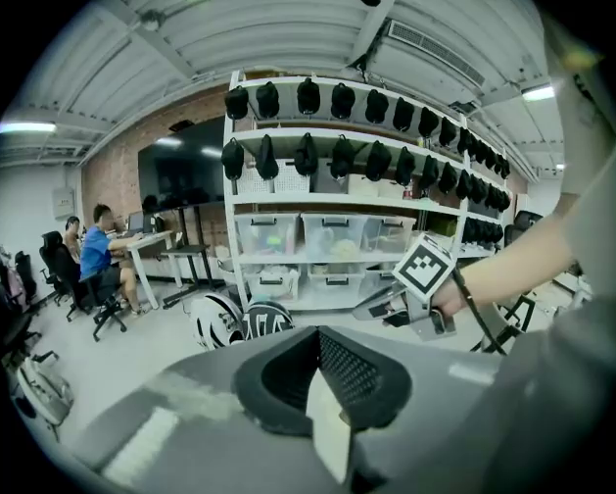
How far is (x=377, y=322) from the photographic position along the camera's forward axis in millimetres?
1126

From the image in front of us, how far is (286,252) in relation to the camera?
1045 mm

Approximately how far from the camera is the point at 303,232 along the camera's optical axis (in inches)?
45.51

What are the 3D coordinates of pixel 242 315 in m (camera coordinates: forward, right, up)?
(0.976, -0.483, -0.498)

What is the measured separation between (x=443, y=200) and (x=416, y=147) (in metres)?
1.076

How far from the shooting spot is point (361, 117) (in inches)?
43.56

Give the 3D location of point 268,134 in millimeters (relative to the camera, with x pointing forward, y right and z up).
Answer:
(780, -247, 699)

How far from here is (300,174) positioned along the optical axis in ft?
2.901

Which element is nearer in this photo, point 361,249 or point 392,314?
point 392,314

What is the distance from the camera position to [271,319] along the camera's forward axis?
2.581ft

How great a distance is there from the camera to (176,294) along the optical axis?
4.254 ft

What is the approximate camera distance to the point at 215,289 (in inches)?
59.24

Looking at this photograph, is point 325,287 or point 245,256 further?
point 325,287

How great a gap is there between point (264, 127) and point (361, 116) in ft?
3.189

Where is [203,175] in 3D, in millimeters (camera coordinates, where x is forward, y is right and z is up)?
(1002, -857, 583)

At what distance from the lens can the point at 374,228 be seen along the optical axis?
100.6cm

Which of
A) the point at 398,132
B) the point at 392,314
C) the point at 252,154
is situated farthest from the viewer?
the point at 398,132

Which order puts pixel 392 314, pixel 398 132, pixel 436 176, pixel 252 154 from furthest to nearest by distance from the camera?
pixel 398 132, pixel 252 154, pixel 436 176, pixel 392 314

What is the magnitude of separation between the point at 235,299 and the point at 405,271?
5.014 feet

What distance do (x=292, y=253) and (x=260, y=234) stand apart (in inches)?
10.28

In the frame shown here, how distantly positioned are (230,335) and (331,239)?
3.061 ft

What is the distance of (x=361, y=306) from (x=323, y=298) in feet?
3.381

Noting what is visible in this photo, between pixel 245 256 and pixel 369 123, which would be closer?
pixel 245 256
